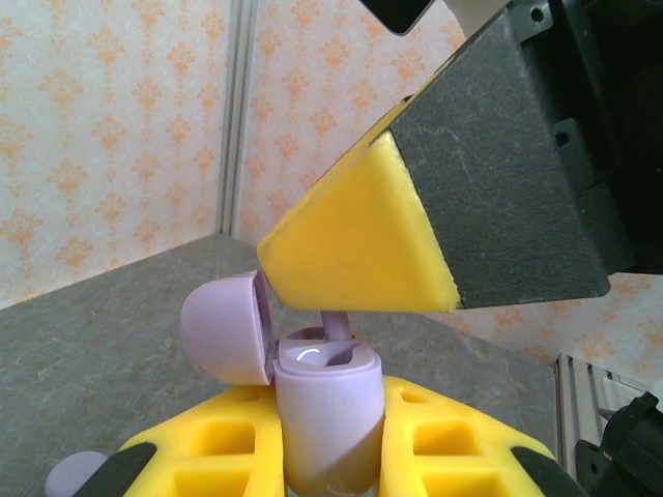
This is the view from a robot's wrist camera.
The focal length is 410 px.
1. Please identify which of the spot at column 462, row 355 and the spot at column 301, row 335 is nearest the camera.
It looks like the spot at column 301, row 335 is nearer.
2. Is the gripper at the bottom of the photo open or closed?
Closed around an object
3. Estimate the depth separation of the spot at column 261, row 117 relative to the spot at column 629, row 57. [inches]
The spot at column 261, row 117 is farther by 29.8 in.
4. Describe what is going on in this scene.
Two yellow gripper fingers at the bottom hold a light purple case with its lid flipped open, while another yellow-tipped black gripper reaches down to it with a small purple piece at its tip. Behind them are a grey surface and pale walls with an orange floral pattern.
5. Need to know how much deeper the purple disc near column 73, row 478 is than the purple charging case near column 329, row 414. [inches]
Looks like 10.8 in.
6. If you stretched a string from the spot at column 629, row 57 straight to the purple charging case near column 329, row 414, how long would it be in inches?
Looks like 3.7 in.
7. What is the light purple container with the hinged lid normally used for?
Storing and charging earbuds
